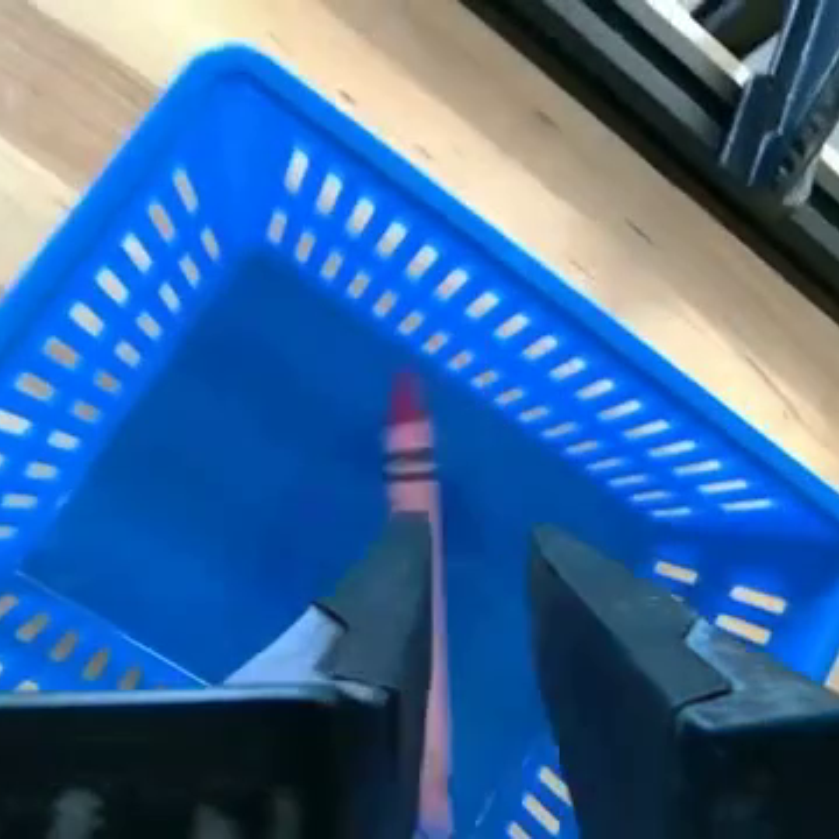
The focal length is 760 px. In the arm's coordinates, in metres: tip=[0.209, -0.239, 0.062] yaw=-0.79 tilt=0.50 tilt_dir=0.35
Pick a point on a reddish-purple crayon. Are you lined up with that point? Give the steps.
Reddish-purple crayon: pixel (406, 455)
Going straight down, the gripper lands at: (401, 527)
Offset right in the image ≈ 0.000 m
Offset up in the image ≈ 0.017 m
Image right, in the arm's axes = (cos(yaw), sin(yaw)) = (cos(-0.79), sin(-0.79)) = (0.704, -0.710)
Image up, in the arm's axes = (-sin(yaw), cos(yaw)) = (0.710, 0.704)
Move = offset right × image right + offset up × image up = 0.000 × (0.704, -0.710) + 0.017 × (0.710, 0.704) = (0.012, 0.012) m
New position = tip + move = (0.209, -0.239) + (0.012, 0.012) = (0.221, -0.227) m
Distance to move = √(0.012² + 0.012²) = 0.017 m
Lined up (within 0.02 m)? 0.017 < 0.02, so yes
